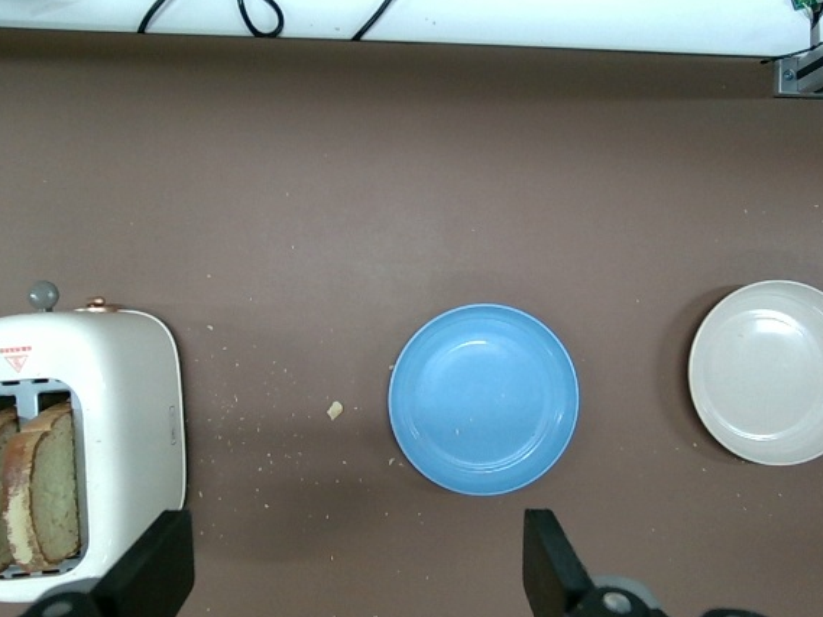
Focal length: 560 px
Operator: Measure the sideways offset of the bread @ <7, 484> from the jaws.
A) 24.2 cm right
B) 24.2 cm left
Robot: B
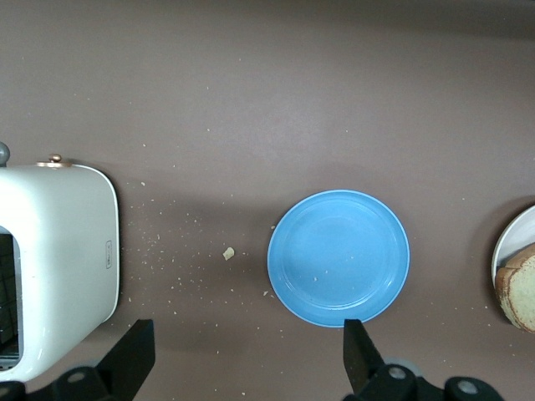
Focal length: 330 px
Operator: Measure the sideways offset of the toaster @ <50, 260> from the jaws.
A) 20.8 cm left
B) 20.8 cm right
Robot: A
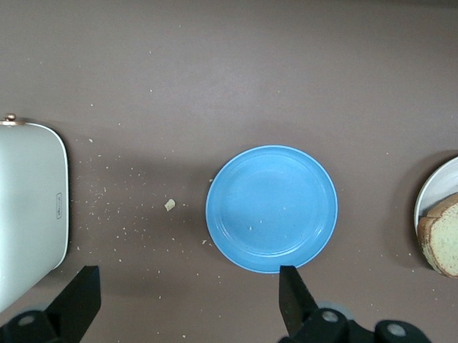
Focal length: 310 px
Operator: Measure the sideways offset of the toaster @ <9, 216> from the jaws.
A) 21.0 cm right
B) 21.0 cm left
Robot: B
